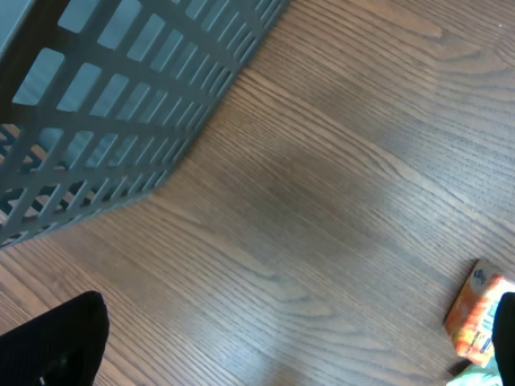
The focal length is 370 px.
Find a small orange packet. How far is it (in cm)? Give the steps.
Location: (470, 317)
Endpoints: (458, 355), (503, 276)
Apparent size = √((503 − 458)² + (355 − 276)²) = 91 px
Real size ≈ 7.4 cm
Distance = focal length × real size / apparent size = 370 × 7.4 / 91 = 30.1 cm
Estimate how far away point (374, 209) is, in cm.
35.6
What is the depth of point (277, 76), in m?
0.367
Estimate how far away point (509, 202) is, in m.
0.334
